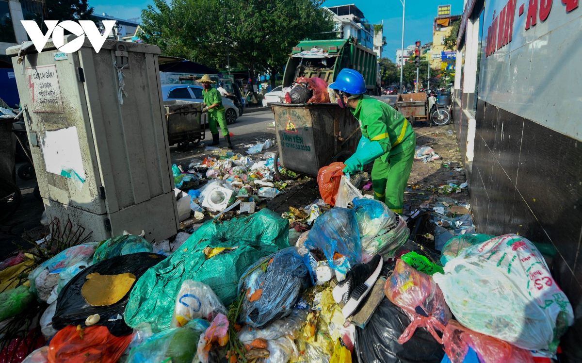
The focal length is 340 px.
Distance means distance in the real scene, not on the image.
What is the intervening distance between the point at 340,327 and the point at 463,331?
1.97 ft

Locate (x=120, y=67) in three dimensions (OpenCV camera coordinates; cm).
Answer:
(-149, -99, 300)

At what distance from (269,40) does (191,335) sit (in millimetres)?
25610

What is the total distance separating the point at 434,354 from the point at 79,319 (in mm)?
1879

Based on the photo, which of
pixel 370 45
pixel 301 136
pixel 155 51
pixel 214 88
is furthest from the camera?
pixel 370 45

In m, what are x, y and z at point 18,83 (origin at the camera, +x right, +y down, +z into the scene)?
(-2.61, -0.93, 3.29)

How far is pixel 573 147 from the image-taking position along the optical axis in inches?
51.6

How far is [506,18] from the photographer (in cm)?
275

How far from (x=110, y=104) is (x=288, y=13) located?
79.8 ft

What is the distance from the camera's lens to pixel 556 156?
1479 mm

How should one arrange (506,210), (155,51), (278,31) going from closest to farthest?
(506,210), (155,51), (278,31)

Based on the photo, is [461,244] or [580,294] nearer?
[580,294]

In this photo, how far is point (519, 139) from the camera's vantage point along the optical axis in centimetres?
214

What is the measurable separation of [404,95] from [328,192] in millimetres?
10976

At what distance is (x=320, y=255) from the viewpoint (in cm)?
225

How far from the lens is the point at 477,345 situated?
141cm

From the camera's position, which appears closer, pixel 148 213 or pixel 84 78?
pixel 84 78

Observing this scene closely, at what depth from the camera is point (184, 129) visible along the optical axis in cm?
857

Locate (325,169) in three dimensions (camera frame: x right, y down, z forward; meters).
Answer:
(0.36, -0.13, 3.63)

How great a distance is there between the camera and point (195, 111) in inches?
342

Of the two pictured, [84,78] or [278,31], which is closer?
[84,78]

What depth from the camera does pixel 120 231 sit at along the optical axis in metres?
3.23

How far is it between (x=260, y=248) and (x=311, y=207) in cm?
199
